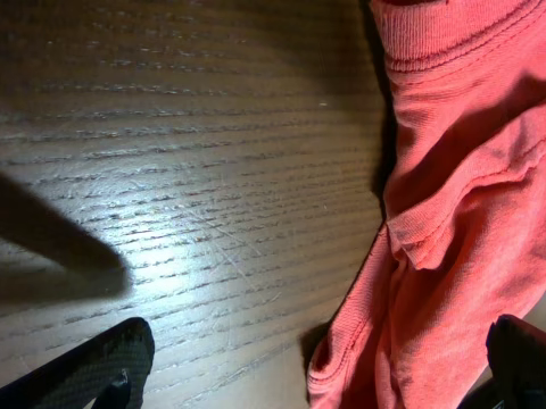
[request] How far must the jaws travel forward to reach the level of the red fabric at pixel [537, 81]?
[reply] 70 millimeters
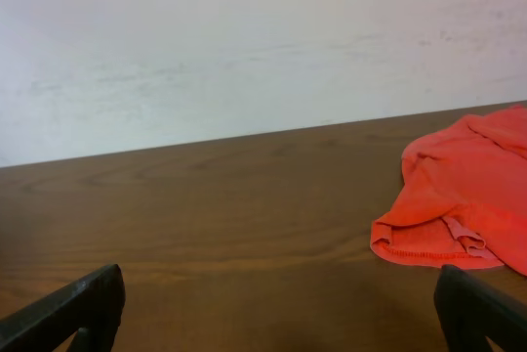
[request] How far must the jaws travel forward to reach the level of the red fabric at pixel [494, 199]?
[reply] 226 millimeters
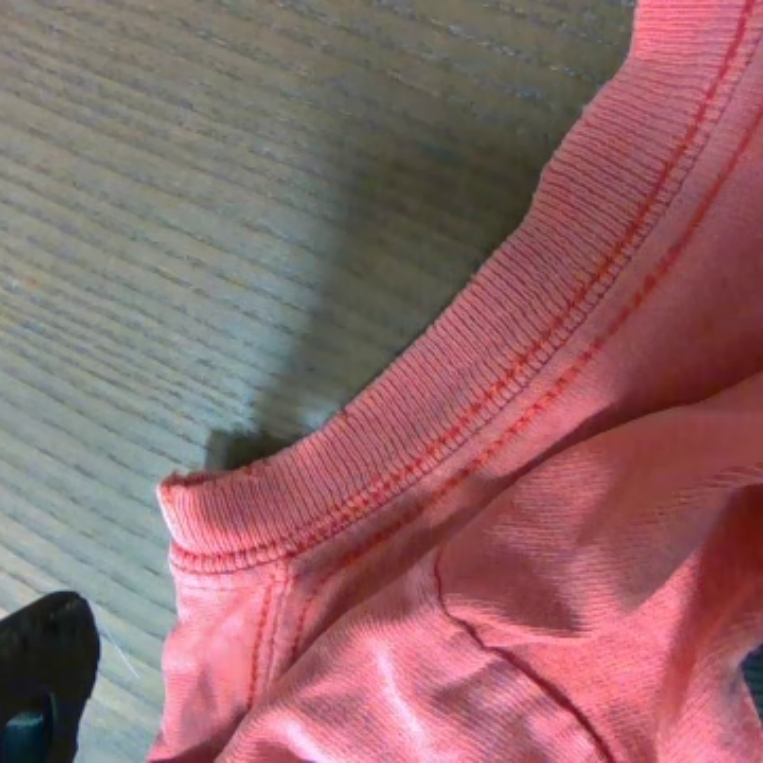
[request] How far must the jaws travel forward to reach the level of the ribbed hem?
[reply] 28 millimeters
